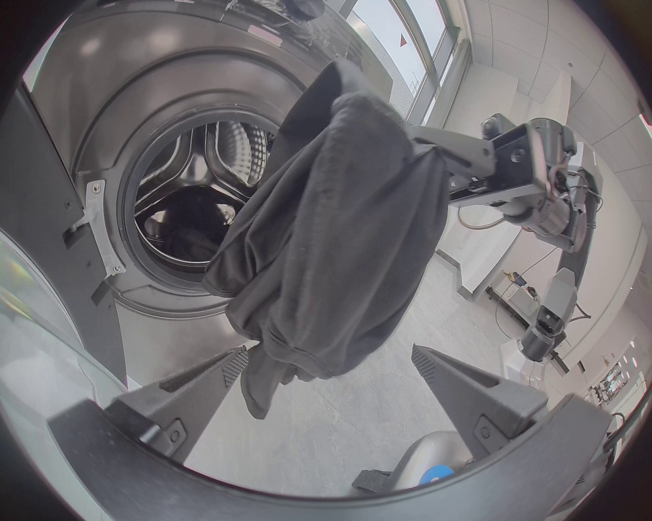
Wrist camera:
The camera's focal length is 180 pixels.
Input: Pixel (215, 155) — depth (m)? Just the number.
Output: 0.384
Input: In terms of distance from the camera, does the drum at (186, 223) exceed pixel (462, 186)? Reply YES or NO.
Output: YES
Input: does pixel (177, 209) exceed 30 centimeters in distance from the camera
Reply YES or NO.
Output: YES
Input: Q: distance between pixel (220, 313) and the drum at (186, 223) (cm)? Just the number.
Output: 30.0
